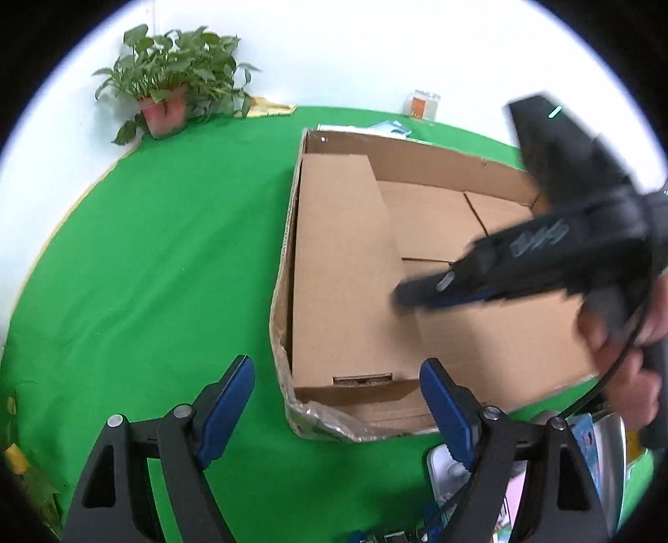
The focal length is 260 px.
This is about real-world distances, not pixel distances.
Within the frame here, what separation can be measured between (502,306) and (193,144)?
62.3cm

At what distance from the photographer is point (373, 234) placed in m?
0.19

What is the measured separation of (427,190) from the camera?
350 mm

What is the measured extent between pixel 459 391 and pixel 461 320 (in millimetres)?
157

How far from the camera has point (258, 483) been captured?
137 millimetres

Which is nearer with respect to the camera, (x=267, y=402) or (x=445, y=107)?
(x=267, y=402)

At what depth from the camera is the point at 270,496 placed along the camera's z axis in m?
0.13

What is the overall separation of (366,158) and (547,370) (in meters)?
0.31

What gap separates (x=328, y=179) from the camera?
0.755ft

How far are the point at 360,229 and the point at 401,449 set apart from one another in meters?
0.17

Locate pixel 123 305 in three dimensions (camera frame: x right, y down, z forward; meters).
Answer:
(-0.228, 0.020, 0.206)

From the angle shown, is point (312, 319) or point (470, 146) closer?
point (312, 319)

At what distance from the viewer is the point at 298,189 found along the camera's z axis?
0.729ft

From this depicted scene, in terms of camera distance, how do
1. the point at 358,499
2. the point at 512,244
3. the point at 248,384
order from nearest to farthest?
1. the point at 512,244
2. the point at 248,384
3. the point at 358,499

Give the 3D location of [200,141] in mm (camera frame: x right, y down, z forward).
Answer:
(-296, -320, 441)

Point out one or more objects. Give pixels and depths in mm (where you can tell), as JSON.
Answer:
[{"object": "jar", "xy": [422, 104], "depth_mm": 547}, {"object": "long closed carton", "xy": [342, 267], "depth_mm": 167}, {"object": "potted plant", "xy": [166, 96]}, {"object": "open cardboard box", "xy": [309, 141]}]

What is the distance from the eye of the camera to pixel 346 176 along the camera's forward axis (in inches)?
9.28

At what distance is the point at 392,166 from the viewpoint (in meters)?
0.33
